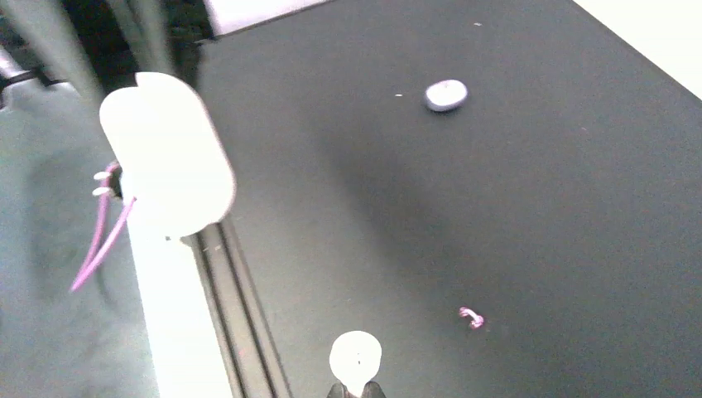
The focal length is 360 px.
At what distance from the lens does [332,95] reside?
57.9 cm

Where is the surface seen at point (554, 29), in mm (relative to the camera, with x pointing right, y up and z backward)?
(367, 302, -628)

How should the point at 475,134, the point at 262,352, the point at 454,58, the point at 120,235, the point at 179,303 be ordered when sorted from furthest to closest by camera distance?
the point at 454,58 > the point at 475,134 > the point at 120,235 > the point at 179,303 > the point at 262,352

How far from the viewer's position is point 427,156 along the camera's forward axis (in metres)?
0.516

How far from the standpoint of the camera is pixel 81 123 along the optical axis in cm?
57.2

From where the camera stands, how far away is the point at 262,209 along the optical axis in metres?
0.489

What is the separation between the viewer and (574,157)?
1.653 feet

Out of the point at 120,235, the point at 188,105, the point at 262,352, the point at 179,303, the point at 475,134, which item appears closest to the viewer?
the point at 188,105

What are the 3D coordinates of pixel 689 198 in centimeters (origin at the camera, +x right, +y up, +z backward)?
(45.2, 0.2, -46.7)

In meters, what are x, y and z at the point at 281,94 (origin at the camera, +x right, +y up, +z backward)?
(-0.108, 0.173, -0.585)

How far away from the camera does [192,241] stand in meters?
0.469

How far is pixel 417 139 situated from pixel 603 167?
259 millimetres

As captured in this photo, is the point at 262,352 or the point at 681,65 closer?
the point at 262,352

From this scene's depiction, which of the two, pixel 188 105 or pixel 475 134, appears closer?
pixel 188 105

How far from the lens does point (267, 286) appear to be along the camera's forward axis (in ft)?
1.440

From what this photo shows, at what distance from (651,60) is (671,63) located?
0.028 metres

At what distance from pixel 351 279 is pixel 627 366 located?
0.312 m

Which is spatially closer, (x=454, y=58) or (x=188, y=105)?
(x=188, y=105)

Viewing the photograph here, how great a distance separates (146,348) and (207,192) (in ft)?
1.163

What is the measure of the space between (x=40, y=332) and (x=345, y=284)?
14.49 inches

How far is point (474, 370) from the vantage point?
38.7 centimetres

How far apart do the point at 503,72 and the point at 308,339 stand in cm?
50.8

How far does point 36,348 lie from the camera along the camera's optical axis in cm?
41.4
